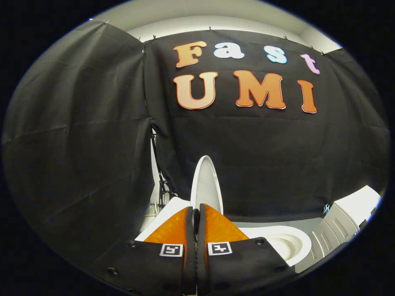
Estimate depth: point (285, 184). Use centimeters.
About 97.1 cm
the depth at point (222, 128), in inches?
About 39.5 in
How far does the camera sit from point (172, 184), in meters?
About 1.404 m
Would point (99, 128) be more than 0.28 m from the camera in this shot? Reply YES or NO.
YES
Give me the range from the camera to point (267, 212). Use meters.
About 1.085 m
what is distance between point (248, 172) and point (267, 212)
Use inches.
About 23.6 in
